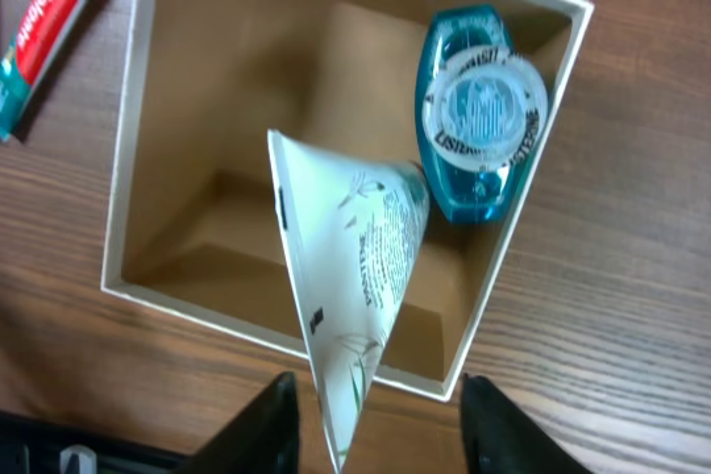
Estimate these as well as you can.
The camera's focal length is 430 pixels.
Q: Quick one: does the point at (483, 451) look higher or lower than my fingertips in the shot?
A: lower
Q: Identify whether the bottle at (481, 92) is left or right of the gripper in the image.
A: right
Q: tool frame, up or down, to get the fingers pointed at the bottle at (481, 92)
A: up
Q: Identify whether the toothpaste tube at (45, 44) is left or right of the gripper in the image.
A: left
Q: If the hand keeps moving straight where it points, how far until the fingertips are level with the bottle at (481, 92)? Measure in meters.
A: 0.079 m
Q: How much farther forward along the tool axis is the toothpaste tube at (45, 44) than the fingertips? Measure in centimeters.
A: 23.1 cm
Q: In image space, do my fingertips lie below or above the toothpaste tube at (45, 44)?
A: below
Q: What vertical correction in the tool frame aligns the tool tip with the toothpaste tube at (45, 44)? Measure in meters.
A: up 0.070 m
